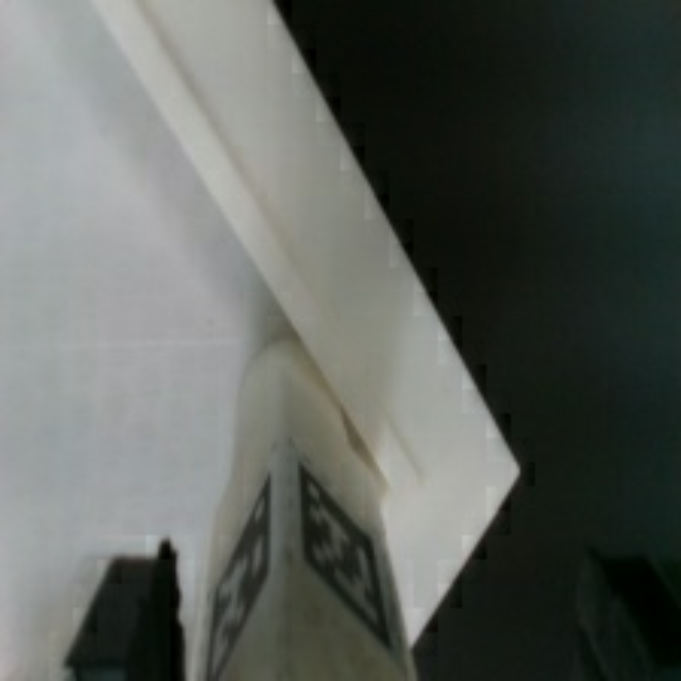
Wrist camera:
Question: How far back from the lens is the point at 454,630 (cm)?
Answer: 17.9 cm

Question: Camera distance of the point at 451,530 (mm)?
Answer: 140 mm

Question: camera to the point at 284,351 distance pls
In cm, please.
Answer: 14.1 cm

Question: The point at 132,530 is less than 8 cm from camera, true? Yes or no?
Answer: no

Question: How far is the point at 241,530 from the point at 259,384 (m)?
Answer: 0.051 m

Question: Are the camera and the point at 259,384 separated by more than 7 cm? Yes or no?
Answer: yes

